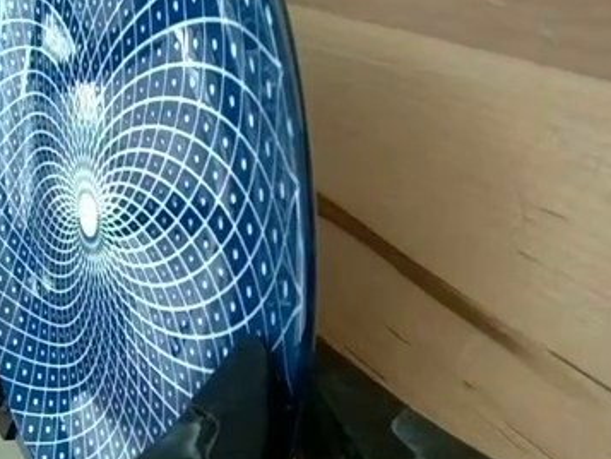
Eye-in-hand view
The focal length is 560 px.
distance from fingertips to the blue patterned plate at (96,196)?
About 0.100 meters
